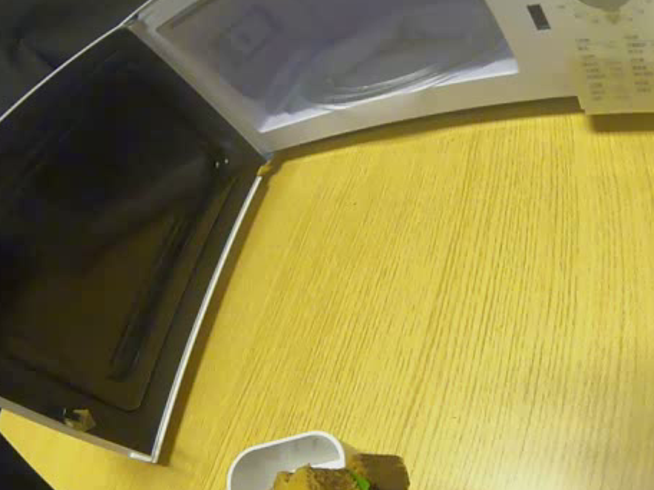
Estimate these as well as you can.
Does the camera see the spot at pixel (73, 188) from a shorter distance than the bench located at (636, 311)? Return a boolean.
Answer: false
